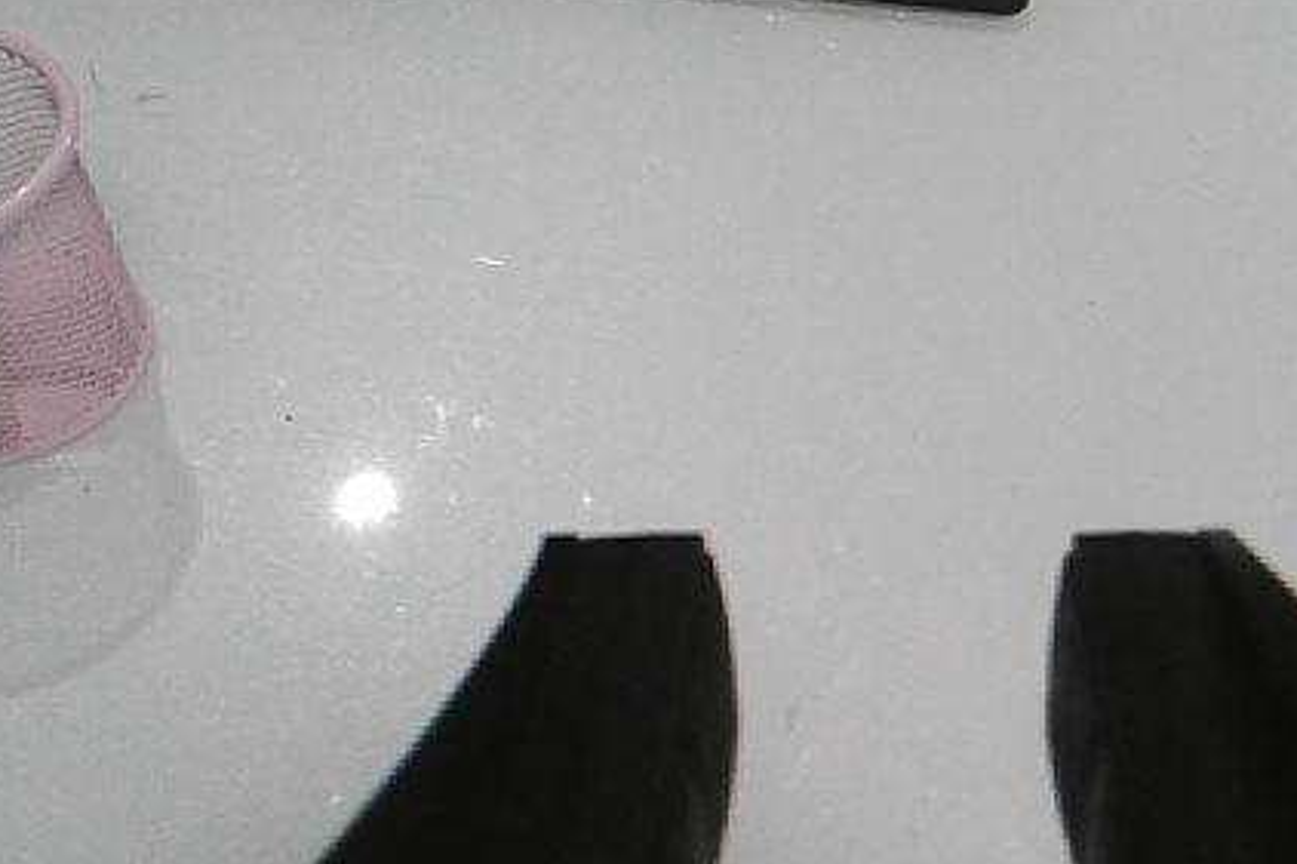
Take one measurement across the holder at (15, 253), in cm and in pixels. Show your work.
Physical size ≈ 12.3 cm
Edges: (15, 44), (15, 462)
Size in pixels = 462 - 44 = 418 px
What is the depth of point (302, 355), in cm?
48.8
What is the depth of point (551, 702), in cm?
9.1
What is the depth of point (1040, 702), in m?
0.434
